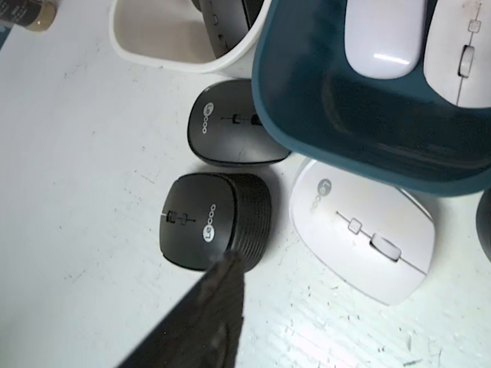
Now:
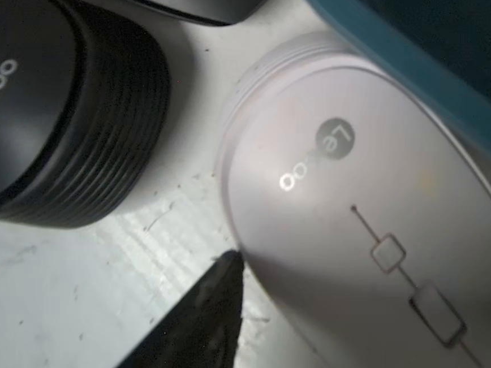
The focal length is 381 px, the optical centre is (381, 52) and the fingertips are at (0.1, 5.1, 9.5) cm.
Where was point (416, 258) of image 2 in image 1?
[366, 224]
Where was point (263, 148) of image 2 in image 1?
[301, 202]
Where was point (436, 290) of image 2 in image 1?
[380, 236]
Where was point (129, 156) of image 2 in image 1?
[260, 231]
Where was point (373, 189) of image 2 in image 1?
[342, 201]
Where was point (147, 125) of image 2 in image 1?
[264, 214]
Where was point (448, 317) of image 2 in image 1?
[390, 248]
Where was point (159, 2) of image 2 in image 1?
[257, 161]
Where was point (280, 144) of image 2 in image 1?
[306, 198]
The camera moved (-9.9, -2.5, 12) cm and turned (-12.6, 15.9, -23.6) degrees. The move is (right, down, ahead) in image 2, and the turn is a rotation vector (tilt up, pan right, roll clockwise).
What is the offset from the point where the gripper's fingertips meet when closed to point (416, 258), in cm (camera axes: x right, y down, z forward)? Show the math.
Match in image 1: (366, 224)
Lens distortion: small
With the camera's turn undone = (366, 224) rotated by (12.6, -15.9, 23.6) degrees = (211, 99)
Shift in x = 211 - 416 = -205 px
Pixels from centre = 211 - 381 = -170 px
Depth = (focal length * move right - pixels from centre * move ahead) / shift = (381 * (-9.9) - (-170) * 12) / (-205) = (-3771.9 - (-2040)) / (-205) = -1731.9 / (-205) = 8.4 cm
Right of the camera ≈ 0.8 cm
Down from the camera ≈ 4.2 cm
From the fingertips = (right, down, depth) - fingertips = (0.8, 4.2, 8.4) - (0.1, 5.1, 9.5) = (0.7, -0.9, -1.1) cm
Would the fingertips close on that exact spot? maybe
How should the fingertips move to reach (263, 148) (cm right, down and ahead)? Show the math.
Match in image 1: (301, 202)
Lens distortion: small
With the camera's turn undone = (301, 202) rotated by (12.6, -15.9, 23.6) degrees = (148, 56)
Shift in x = 148 - 263 = -115 px
Pixels from centre = 148 - 381 = -233 px
Depth = (focal length * move right - pixels from centre * move ahead) / shift = (381 * (-9.9) - (-233) * 12) / (-115) = (-3771.9 - (-2796)) / (-115) = -975.9 / (-115) = 8.5 cm
Right of the camera = (x - centre x) * depth / focal length = (263 - 381) * 8.5 / 381 = -2.6 cm
Down from the camera = (y - centre y) * depth / focal length = (148 - 52) * 8.5 / 381 = 2.1 cm
From the fingertips = (right, down, depth) - fingertips = (-2.6, 2.1, 8.5) - (0.1, 5.1, 9.5) = (-2.7, -3.0, -1.0) cm
Would the fingertips close on that exact spot? no
